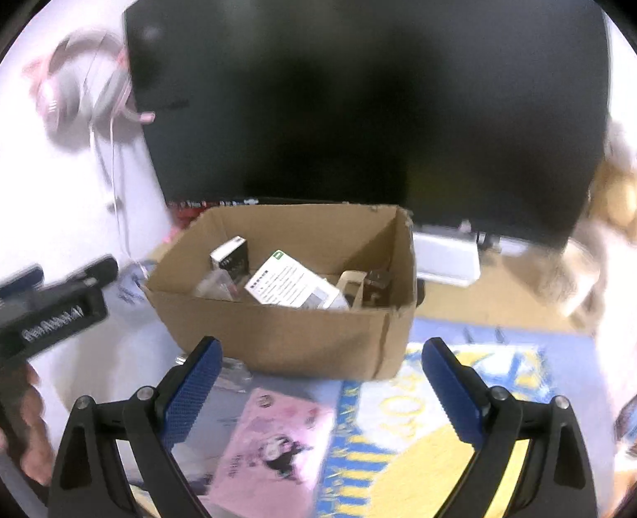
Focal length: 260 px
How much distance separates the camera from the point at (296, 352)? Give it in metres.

0.188 m

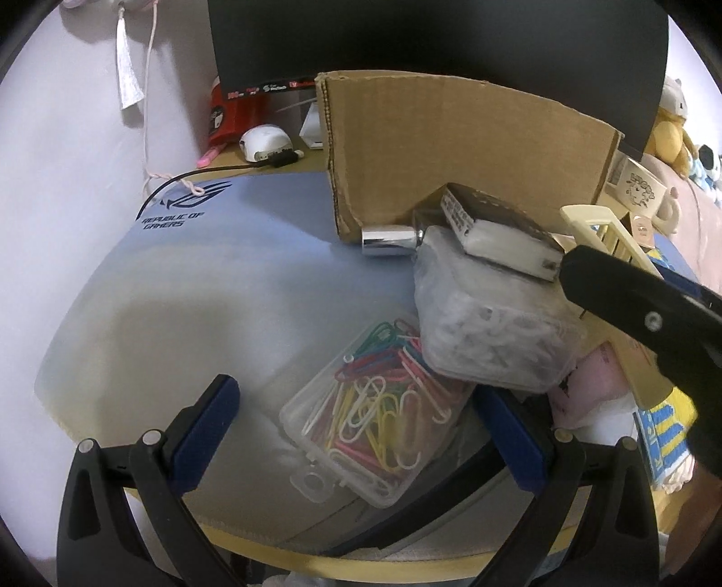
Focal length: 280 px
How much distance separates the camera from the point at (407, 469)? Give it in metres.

0.088 m

